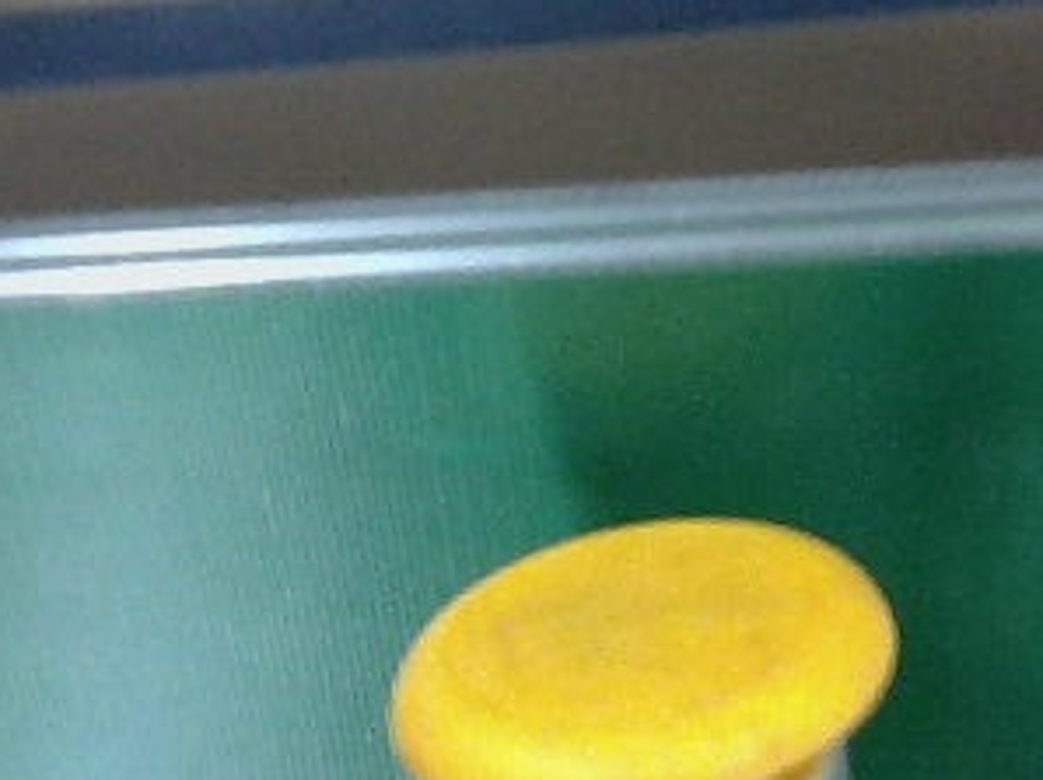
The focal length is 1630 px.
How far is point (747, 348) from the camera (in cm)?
16.8
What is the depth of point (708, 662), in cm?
12.5
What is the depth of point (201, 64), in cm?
22.5
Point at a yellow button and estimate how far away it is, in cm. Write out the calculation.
Position in the image: (642, 687)
Endpoints: (397, 683), (887, 683)
Span in the image = 887 - 397 = 490 px
Actual span ≈ 3.9 cm
Distance = focal length × actual span / span in the image = 1630 × 3.9 / 490 = 13.0 cm
